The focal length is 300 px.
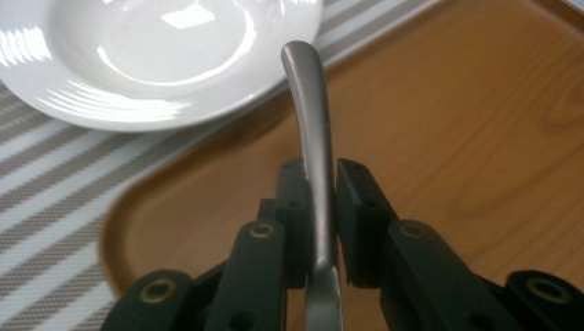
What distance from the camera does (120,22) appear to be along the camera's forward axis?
0.221 m

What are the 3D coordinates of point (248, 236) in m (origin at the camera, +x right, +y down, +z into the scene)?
(-0.010, 0.016, 0.069)

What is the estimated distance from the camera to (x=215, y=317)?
0.157 ft

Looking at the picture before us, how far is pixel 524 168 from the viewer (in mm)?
192

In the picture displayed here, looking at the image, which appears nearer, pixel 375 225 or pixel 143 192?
pixel 375 225

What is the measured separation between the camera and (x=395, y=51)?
227 mm

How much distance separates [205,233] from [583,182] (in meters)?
0.237

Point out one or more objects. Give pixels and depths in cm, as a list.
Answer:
- metal utensil handle (311, 130): 10.2 cm
- white plate (150, 62): 20.9 cm

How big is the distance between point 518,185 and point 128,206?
0.770ft

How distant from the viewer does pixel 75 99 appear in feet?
0.543

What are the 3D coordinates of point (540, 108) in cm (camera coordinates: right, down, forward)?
(17.9, -4.1, 21.4)

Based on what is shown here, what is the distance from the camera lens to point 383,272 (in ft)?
0.246

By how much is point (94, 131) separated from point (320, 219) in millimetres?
172

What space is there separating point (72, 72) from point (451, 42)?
0.268m

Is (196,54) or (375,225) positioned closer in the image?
(375,225)

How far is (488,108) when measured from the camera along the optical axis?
0.692 feet

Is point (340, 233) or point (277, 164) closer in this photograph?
point (340, 233)

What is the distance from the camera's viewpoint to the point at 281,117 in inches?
7.80
